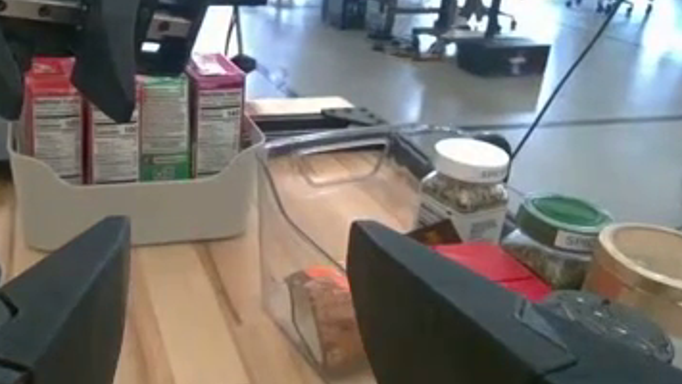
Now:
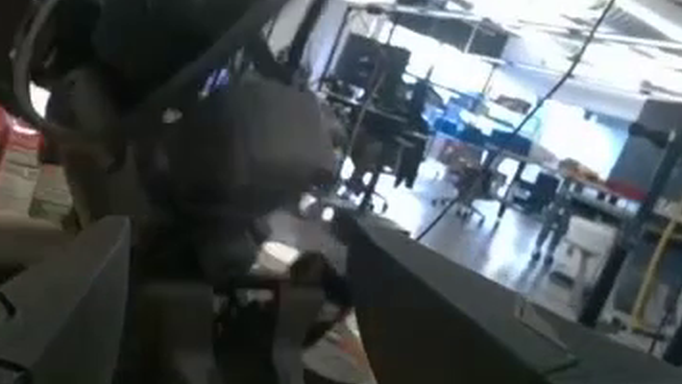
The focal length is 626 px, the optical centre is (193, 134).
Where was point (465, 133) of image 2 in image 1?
out of view
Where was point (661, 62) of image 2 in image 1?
out of view
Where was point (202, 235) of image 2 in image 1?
moved
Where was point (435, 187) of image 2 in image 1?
out of view
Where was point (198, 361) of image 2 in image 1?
moved
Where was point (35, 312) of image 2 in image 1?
on the gripper
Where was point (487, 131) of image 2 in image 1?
out of view
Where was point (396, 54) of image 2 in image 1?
out of view
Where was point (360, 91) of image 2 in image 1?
out of view
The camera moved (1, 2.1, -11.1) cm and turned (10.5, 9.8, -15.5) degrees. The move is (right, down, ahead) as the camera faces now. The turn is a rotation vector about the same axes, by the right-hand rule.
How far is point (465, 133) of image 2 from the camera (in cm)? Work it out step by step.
Same point in image 1: out of view, so can't triangulate
Estimated depth ≈ 480.5 cm
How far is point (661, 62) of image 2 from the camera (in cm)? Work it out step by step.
Same point in image 1: out of view, so can't triangulate
Estimated depth ≈ 439.1 cm
